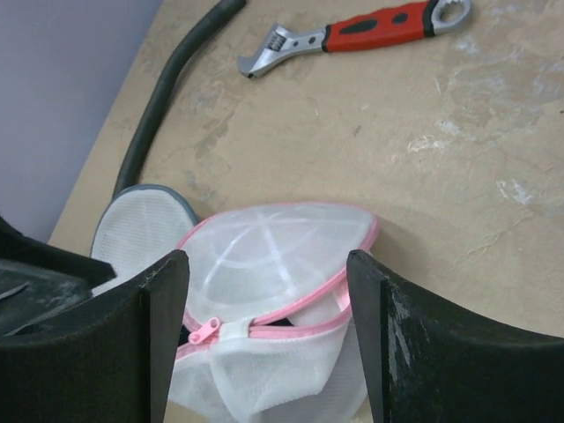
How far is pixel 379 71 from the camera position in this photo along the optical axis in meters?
0.353

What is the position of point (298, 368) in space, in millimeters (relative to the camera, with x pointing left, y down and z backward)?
(-9, 85, -204)

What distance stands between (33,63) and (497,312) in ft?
2.264

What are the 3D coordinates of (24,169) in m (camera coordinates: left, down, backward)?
(0.428, -0.069, -0.620)

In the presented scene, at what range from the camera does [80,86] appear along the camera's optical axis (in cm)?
63.9

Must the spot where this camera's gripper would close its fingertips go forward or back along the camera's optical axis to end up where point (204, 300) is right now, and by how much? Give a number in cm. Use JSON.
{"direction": "forward", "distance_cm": 10.1}

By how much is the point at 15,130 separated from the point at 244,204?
446mm

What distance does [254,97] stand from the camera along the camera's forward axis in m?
0.441

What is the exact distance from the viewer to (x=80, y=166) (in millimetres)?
681

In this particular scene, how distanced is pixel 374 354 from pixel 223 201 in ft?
1.083

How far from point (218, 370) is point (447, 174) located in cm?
21.4

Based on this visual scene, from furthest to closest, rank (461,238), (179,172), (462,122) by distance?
(179,172)
(462,122)
(461,238)

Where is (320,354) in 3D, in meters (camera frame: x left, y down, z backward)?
(-0.020, 0.077, -0.204)

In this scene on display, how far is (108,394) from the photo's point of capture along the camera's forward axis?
0.075 m

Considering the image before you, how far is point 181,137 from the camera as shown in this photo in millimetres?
502

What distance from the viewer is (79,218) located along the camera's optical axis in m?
0.605

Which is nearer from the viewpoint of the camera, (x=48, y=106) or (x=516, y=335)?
(x=516, y=335)

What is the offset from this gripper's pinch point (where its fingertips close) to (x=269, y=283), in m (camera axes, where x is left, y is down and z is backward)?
(0.002, 0.027, -0.087)

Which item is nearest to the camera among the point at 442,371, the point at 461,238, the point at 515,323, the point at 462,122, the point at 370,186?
the point at 442,371

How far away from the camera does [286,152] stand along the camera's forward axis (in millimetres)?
391

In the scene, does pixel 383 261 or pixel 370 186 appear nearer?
pixel 383 261

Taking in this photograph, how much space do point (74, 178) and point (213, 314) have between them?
0.565m

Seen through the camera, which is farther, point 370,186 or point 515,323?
point 370,186

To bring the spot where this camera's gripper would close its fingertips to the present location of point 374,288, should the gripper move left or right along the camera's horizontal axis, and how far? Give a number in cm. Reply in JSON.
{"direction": "right", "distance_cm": 3.2}

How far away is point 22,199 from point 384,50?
0.615 meters

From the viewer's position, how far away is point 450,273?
27.1 cm

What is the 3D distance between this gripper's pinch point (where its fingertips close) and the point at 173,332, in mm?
45
